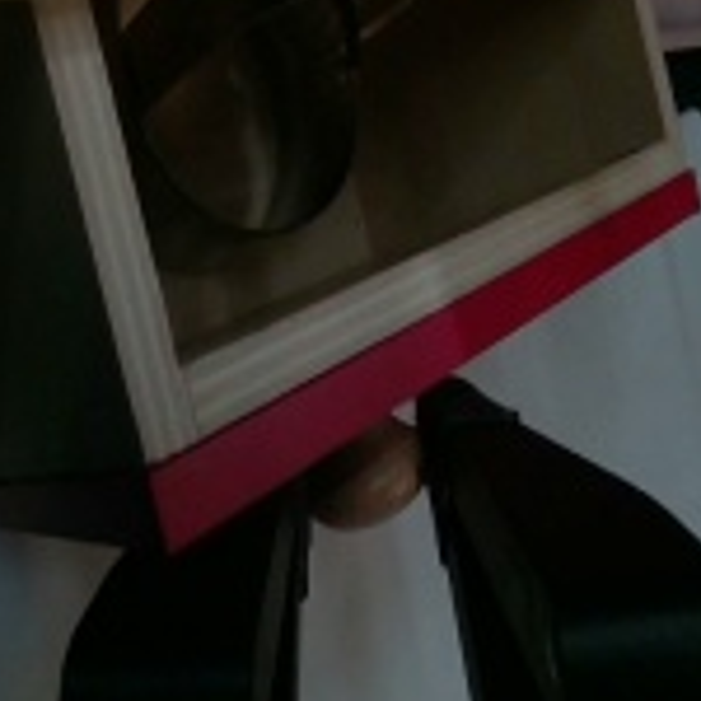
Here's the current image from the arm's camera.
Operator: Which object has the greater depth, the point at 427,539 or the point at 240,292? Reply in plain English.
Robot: The point at 427,539 is further away.
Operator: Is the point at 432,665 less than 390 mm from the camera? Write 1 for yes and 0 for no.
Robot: 1
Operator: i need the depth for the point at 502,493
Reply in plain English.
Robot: Somewhere near 97 mm.
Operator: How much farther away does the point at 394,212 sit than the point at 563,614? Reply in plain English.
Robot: Depth difference is 105 mm.
